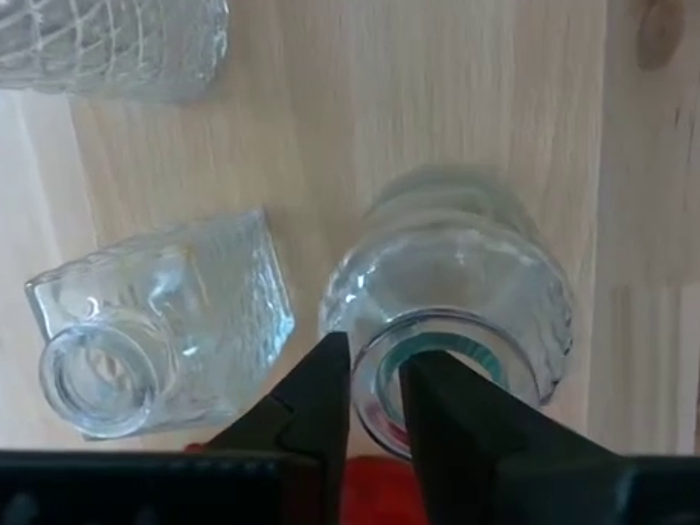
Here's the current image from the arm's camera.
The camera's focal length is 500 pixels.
the surface at (194, 248)/the surface at (29, 418) farther from lens = surface at (29, 418)
the surface at (629, 258) distance to camera (cm) = 22
far object the surface at (32, 61) vs the surface at (354, 237) = surface at (354, 237)
estimated depth of the surface at (607, 252) (cm) = 23
the surface at (48, 260) distance to camera (cm) = 26
the surface at (48, 260) to the surface at (29, 418) dist (cm) = 10
